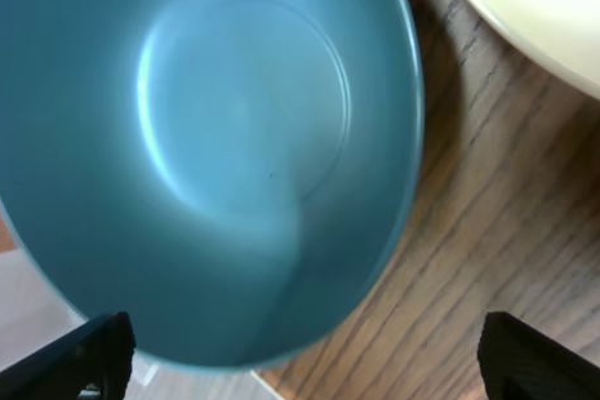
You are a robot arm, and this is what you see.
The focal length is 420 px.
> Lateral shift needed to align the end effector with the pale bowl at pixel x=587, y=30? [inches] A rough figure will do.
right 3 in
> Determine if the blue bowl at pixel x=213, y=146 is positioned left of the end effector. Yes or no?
yes
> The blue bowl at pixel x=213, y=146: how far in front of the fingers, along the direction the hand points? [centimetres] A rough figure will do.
roughly 11 cm
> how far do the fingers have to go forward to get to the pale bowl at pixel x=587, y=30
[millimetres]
roughly 61 mm
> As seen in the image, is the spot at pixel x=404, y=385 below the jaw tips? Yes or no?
yes
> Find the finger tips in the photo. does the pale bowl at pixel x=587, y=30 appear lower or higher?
higher
